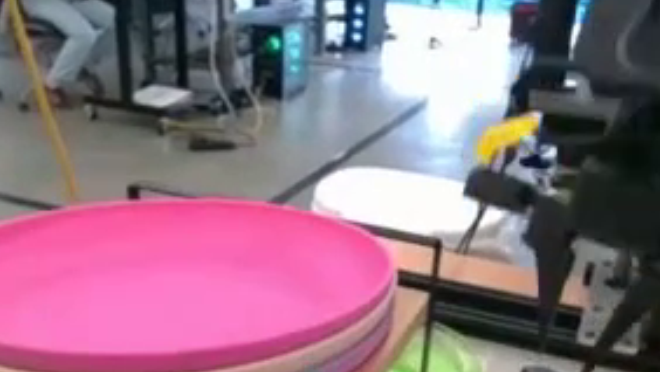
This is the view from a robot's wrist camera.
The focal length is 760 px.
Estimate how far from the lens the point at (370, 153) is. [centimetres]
386.2 centimetres

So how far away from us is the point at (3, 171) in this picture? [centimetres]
338.7 centimetres

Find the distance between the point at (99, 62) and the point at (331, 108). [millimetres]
1342 millimetres

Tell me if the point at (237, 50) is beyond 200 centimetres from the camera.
Yes

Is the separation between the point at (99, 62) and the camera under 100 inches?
No

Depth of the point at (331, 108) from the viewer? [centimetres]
460.7 centimetres

